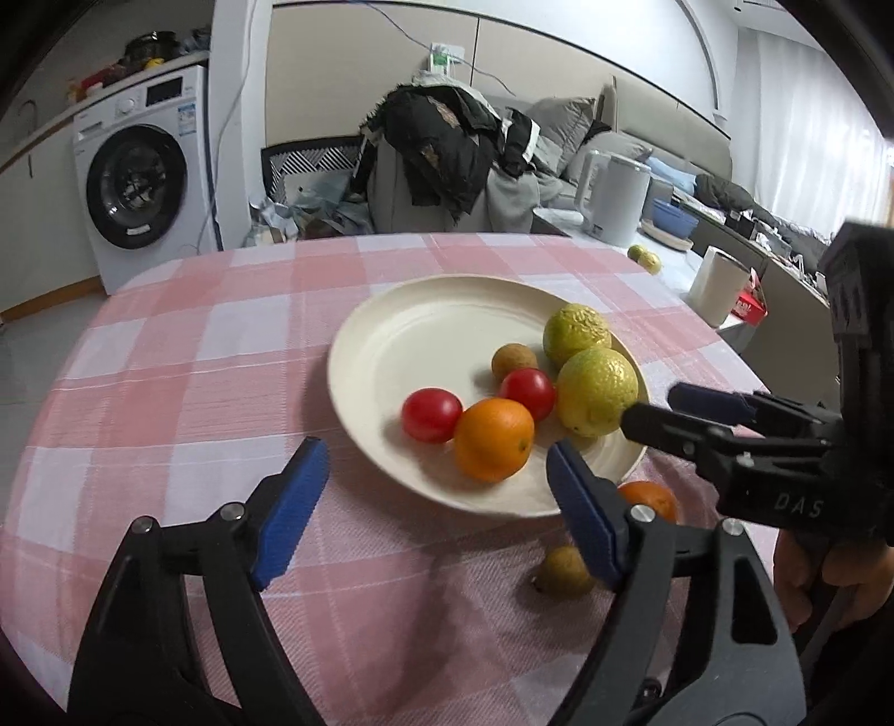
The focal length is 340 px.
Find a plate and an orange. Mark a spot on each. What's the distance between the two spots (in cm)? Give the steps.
Plate: pixel (433, 331), depth ≈ 29.4 cm
Orange: pixel (495, 432), depth ≈ 17.4 cm
Gap in the image plane ≈ 6.8 cm
Depth gap = 29.4 - 17.4 = 12.0 cm
Total distance = √(gap in the image plane² + depth gap²) = √(6.8² + 12.0²) = 13.8 cm
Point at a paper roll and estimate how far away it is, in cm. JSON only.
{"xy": [721, 276], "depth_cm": 55.9}
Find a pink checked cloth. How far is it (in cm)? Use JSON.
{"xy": [405, 611], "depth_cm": 13.4}
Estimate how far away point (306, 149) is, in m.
1.771
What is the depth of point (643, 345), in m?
0.333
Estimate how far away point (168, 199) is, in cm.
94.5
